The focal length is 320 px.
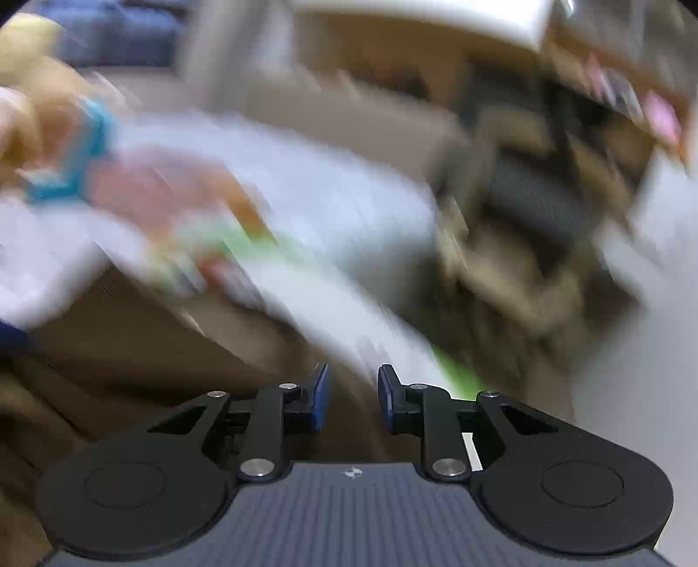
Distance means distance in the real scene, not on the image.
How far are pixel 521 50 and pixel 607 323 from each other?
1370 millimetres

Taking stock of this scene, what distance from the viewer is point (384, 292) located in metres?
0.803

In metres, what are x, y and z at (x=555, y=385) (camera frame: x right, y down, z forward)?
(0.997, 0.437, 1.351)

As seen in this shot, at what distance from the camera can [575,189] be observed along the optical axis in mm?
678

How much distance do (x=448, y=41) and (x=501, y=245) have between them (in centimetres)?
109.1

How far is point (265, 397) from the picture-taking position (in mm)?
91

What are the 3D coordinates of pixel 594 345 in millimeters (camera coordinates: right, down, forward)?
(1263, 252, 1357)

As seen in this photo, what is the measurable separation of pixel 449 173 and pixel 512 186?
198 millimetres

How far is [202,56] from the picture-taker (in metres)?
1.796

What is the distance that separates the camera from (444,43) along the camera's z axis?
3.884 ft

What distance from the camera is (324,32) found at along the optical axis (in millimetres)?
1495

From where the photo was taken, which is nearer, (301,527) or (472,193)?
(301,527)

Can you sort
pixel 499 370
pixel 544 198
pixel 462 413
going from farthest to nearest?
pixel 499 370 → pixel 544 198 → pixel 462 413

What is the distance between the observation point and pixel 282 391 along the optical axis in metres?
0.097

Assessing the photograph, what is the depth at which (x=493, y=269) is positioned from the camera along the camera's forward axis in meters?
0.924

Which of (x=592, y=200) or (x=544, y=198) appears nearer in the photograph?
(x=592, y=200)

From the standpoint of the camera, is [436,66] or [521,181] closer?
[521,181]

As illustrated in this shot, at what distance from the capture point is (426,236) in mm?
916

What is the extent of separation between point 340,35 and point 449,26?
763mm

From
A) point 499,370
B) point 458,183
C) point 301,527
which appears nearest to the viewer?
point 301,527

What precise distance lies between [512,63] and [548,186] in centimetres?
89.8

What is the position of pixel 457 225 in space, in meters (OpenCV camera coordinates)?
(0.324, -0.228, 0.969)

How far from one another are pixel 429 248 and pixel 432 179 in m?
0.462
